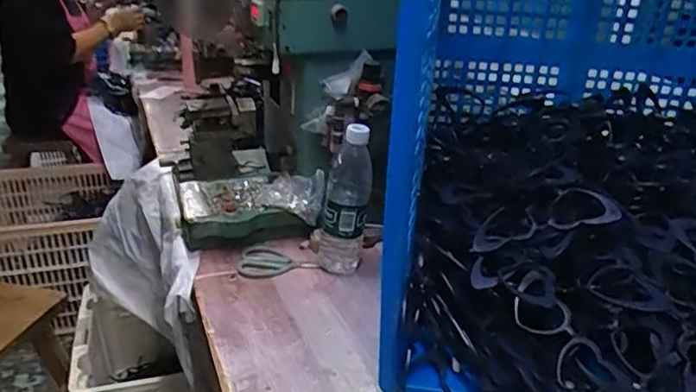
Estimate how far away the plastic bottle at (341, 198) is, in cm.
86.9
